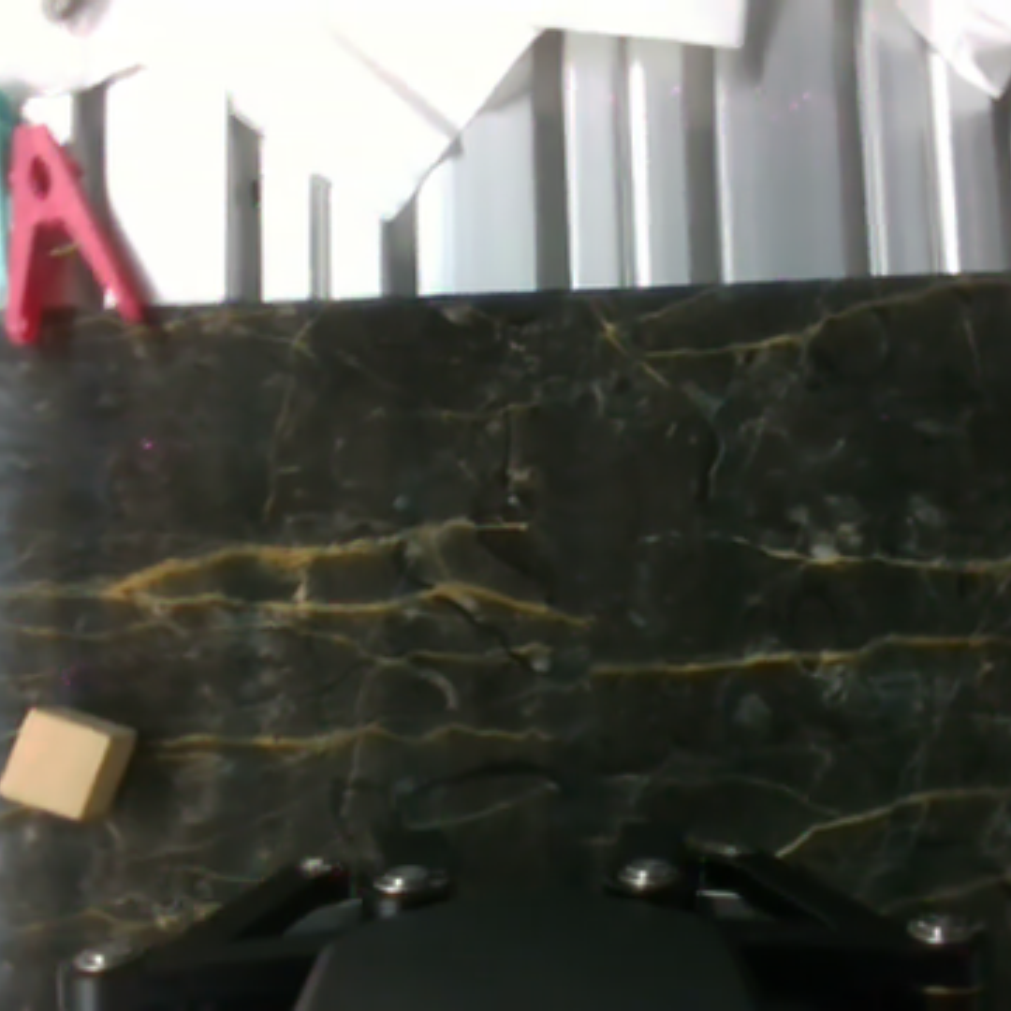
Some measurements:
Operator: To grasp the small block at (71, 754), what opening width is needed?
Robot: Approximately 24 mm
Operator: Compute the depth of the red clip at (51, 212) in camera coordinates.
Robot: Approximately 310 mm
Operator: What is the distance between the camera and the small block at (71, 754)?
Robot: Approximately 287 mm
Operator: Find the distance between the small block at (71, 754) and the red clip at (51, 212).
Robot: Approximately 130 mm
